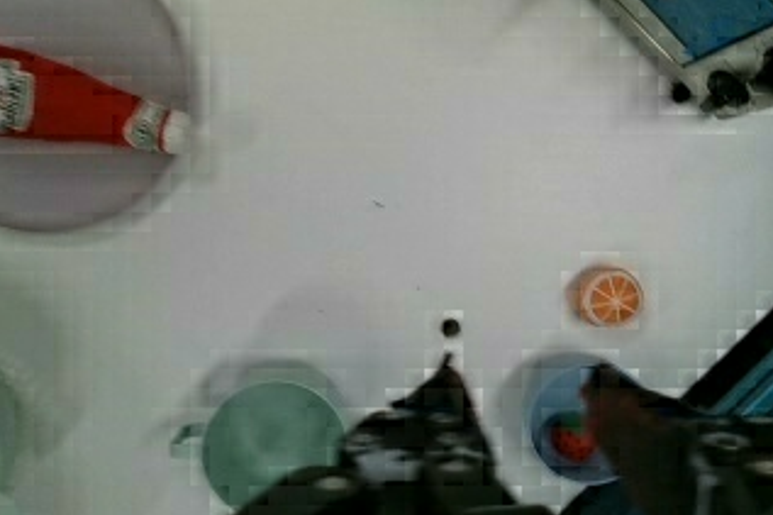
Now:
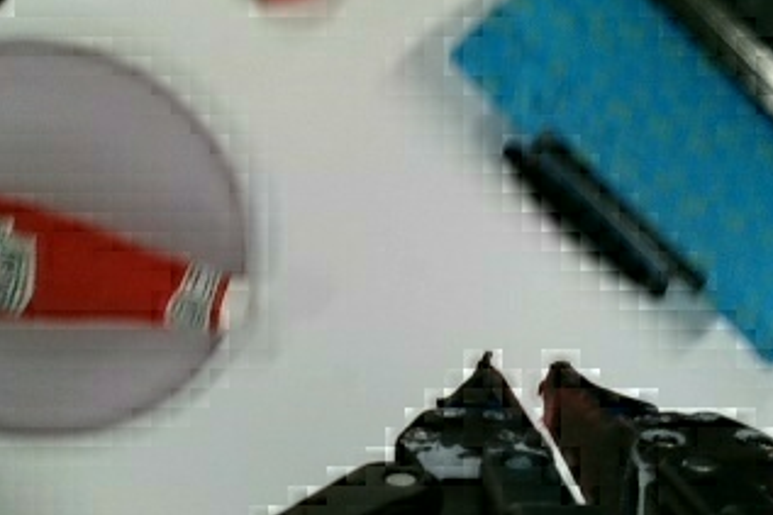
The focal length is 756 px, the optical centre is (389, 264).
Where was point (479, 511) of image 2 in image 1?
on the gripper
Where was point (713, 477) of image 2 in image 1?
on the gripper
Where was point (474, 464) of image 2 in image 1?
on the gripper
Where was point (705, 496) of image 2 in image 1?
on the gripper
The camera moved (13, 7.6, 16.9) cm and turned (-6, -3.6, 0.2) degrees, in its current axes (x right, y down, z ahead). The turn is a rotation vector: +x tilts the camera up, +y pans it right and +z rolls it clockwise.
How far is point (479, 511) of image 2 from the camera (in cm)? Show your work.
In image 1: it moves with the camera, so can't triangulate
Estimated depth ≈ 9.8 cm
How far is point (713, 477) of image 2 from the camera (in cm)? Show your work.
In image 1: it moves with the camera, so can't triangulate
Estimated depth ≈ 10.9 cm
